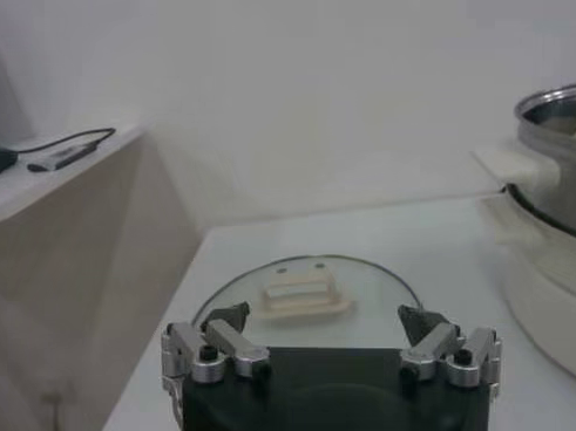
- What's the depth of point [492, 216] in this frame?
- The depth is 35.2 centimeters.
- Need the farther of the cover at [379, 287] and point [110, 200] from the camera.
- Point [110, 200] is deeper.
